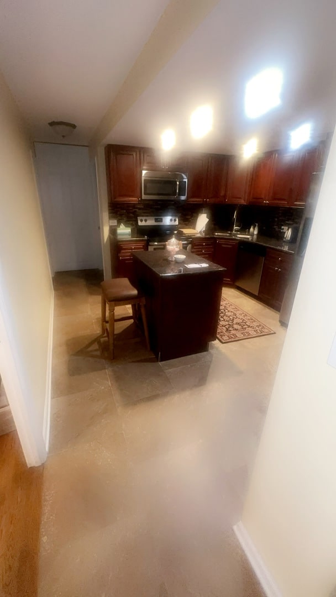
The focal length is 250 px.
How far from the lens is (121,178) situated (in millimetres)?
3697

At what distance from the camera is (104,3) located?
1.16m

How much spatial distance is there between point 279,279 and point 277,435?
287 cm

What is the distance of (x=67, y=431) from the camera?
172cm

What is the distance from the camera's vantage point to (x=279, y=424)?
0.91 metres

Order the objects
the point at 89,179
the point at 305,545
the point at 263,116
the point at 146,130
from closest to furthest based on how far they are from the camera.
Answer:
the point at 305,545 < the point at 263,116 < the point at 146,130 < the point at 89,179

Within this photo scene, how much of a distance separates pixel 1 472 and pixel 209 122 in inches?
128

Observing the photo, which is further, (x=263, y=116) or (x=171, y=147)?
(x=171, y=147)

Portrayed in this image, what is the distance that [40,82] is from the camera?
1.98 m

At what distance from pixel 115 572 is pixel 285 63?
8.94 ft

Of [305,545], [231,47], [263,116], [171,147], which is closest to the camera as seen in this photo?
[305,545]

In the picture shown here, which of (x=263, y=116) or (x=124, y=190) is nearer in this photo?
(x=263, y=116)

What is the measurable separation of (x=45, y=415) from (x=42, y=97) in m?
2.77

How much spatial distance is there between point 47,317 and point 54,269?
2.50 meters

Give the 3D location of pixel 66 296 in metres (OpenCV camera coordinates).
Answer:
(-1.64, -0.04, 3.94)

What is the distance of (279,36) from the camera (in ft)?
3.80

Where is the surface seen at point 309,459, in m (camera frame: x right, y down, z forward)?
(0.46, 0.52, 0.79)

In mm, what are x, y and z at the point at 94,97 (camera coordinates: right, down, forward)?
(-679, -1862, 2271)

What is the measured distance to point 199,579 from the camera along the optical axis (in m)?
1.07

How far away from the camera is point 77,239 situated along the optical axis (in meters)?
4.98

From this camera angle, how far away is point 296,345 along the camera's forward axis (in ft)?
2.63

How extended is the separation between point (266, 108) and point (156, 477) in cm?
282

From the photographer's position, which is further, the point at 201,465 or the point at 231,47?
the point at 201,465
